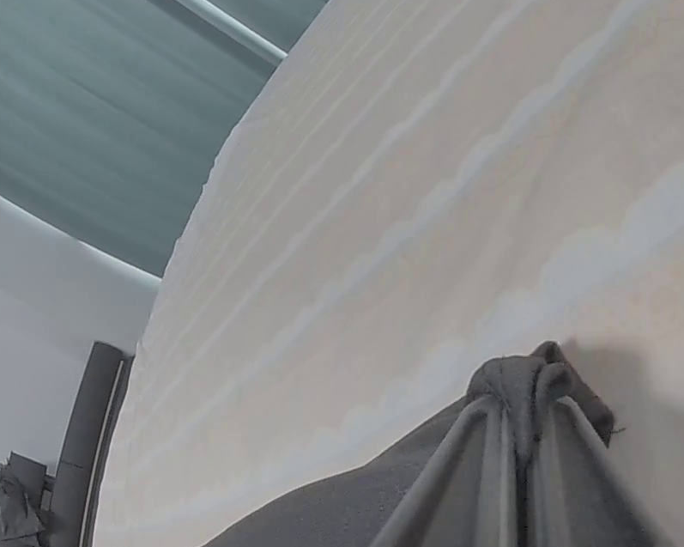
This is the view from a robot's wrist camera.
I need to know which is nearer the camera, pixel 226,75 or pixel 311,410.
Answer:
Pixel 311,410 is the nearer one.
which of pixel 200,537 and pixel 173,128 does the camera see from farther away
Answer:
Pixel 173,128, by depth.
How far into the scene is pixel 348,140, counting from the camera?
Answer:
Maybe 32.5 cm.
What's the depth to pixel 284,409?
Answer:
Somewhere near 24.2 cm.
